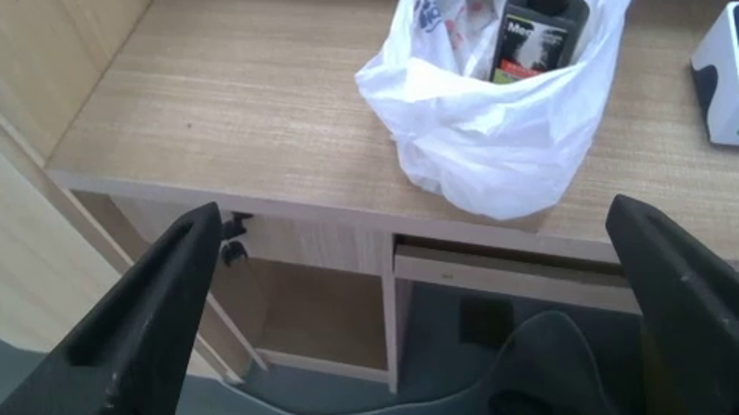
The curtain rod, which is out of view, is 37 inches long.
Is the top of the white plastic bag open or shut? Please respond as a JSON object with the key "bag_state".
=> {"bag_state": "open"}
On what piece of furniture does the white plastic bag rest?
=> A wooden desk
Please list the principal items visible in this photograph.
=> Desk, plastic bag, dark bottle, cable, gripper fingers
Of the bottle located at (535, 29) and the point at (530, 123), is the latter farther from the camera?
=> no
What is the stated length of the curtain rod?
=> 37 inches
